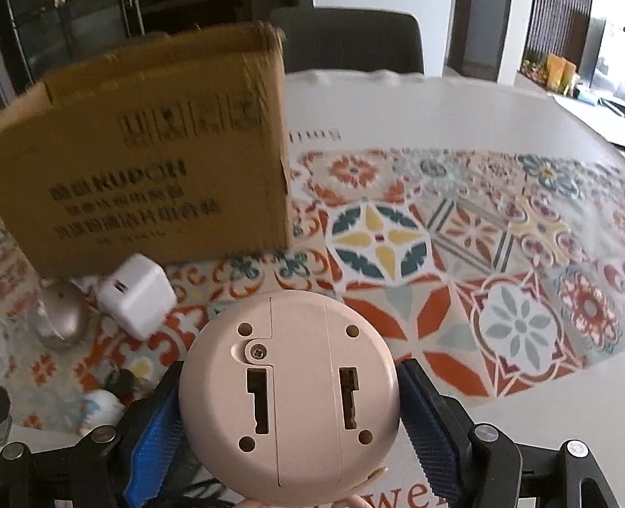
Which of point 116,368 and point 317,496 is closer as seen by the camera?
point 317,496

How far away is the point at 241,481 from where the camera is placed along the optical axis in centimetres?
7.3

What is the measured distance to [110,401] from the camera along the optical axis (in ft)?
0.54

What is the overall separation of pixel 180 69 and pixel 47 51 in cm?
172.4

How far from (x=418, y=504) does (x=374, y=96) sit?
52.1cm

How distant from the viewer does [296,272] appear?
0.843ft

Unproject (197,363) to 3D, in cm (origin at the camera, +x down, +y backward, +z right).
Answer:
(3.0, -8.8, -3.2)

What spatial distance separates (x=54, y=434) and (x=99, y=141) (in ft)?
0.65

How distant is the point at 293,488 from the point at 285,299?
0.06 meters

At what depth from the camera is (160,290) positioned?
0.21m

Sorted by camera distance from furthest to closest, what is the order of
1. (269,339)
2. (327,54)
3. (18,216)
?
(327,54)
(18,216)
(269,339)

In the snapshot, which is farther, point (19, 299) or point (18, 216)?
point (19, 299)

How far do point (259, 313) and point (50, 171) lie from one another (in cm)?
18.5

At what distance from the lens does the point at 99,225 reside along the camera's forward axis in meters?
0.21

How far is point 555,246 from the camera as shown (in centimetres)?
27.9

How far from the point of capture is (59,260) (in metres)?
0.23

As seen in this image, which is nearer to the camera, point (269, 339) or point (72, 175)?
point (269, 339)

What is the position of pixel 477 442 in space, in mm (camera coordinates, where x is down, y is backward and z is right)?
(44, -66, 40)

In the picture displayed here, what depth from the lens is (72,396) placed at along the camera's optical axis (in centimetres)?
18.1

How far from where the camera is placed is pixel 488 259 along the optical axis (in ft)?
0.87

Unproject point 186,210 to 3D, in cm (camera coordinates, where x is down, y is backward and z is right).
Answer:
(-3.0, -21.9, -8.4)

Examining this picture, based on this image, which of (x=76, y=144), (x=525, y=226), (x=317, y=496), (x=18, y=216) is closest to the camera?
(x=317, y=496)

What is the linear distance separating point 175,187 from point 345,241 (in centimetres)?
14.0
